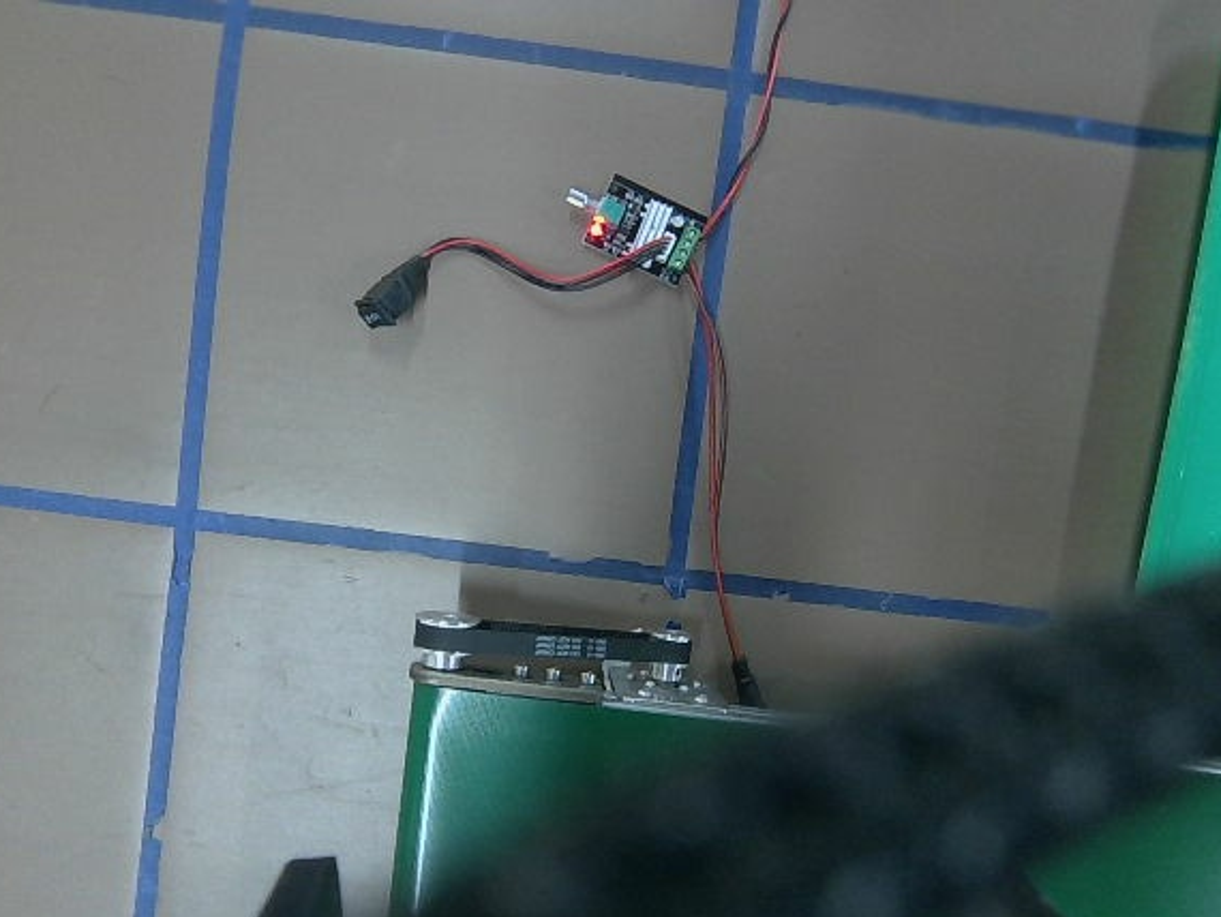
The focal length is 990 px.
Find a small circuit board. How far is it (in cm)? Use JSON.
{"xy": [630, 215], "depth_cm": 46.5}
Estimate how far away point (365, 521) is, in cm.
47.9
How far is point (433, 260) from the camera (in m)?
0.471
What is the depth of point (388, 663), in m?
0.484
